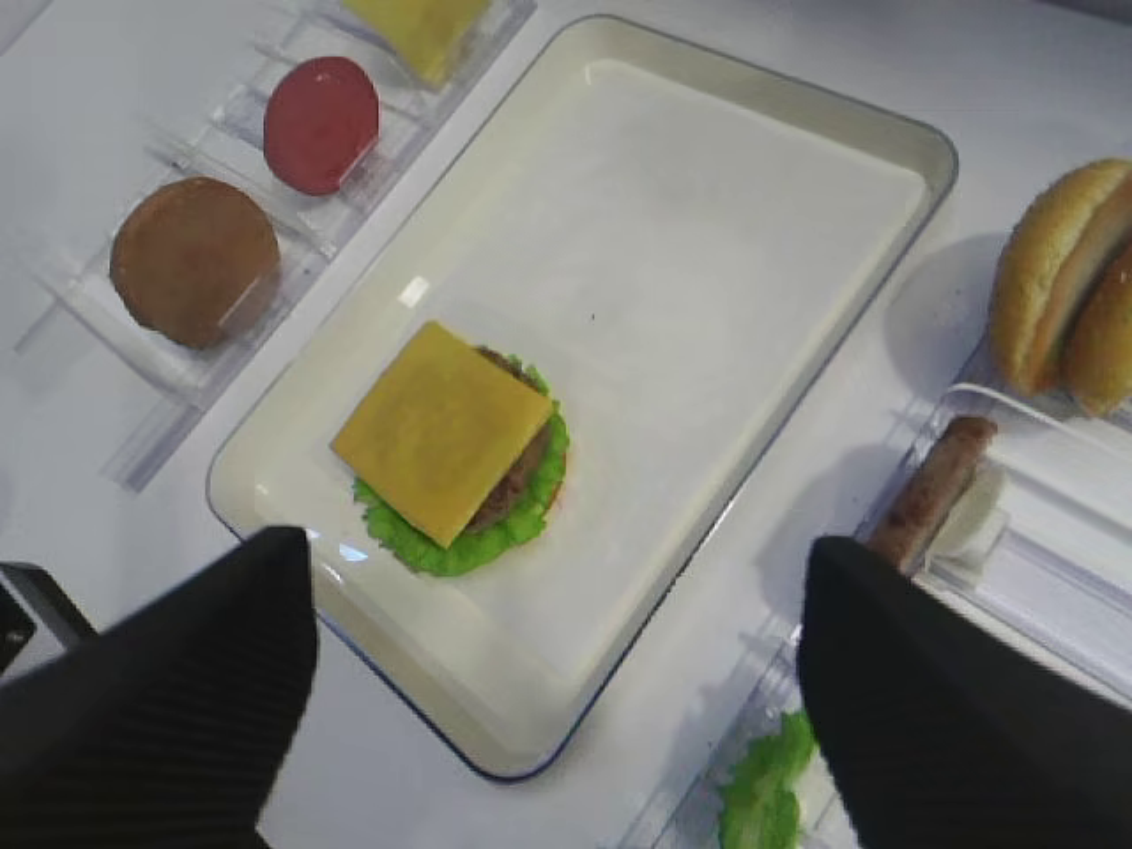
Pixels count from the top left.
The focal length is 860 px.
- how wide would u say the brown patty at pixel column 195, row 246 is
- About 3.7 inches
- Along whichever side is longest, how long is the tray at pixel column 619, row 234?
- About 14.6 inches
- Estimate how far the brown patty at pixel column 195, row 246 lies from the cheese at pixel column 443, row 425 in the physical scene.
- About 7.5 inches
